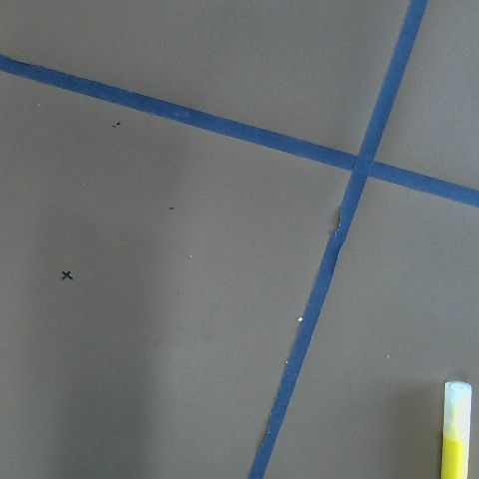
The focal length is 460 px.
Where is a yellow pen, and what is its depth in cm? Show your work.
Pixel: (458, 393)
Edges: (443, 429), (469, 430)
Size in pixels = sqrt((469 - 443)^2 + (430 - 429)^2) = 26 px
Actual size: about 1.6 cm
Depth = focal length * actual size / size in pixels = 460 * 1.6 / 26 = 28.3 cm
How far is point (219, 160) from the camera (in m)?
0.30
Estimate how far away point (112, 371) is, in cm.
32.0
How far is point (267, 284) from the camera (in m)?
0.31
